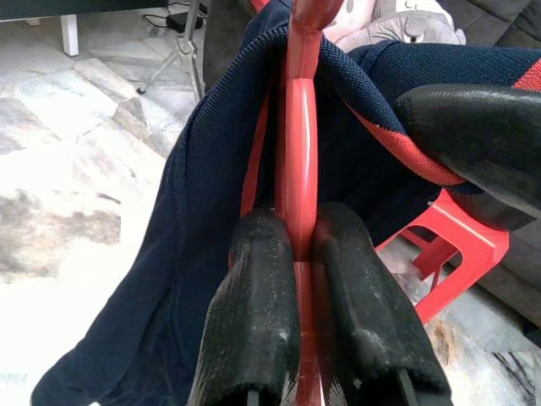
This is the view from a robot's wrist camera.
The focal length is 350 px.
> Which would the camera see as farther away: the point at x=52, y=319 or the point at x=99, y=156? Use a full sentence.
Between the point at x=52, y=319 and the point at x=99, y=156, the greater distance from the camera belongs to the point at x=99, y=156.
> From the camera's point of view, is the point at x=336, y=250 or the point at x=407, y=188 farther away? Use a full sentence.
Checking the point at x=407, y=188 against the point at x=336, y=250, the farther from the camera turns out to be the point at x=407, y=188.
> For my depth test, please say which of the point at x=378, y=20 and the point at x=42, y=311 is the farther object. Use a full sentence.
Checking the point at x=378, y=20 against the point at x=42, y=311, the farther from the camera turns out to be the point at x=378, y=20.
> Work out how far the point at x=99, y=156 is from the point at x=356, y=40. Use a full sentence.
The distance from the point at x=99, y=156 to the point at x=356, y=40 is 83.8 cm.
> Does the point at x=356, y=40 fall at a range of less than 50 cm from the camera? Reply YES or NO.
NO.
